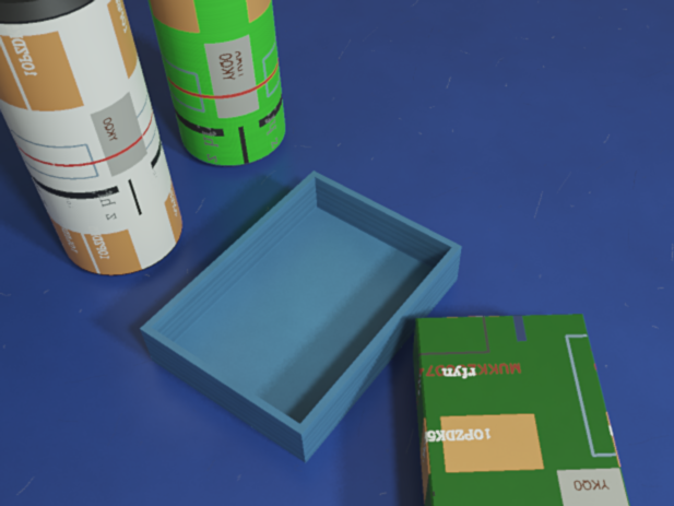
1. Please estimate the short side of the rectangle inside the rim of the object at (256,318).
about 7.4 centimeters
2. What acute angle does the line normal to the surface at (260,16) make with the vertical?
about 90 deg
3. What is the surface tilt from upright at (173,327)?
about 0 deg
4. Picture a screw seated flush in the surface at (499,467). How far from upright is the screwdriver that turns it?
about 0 deg
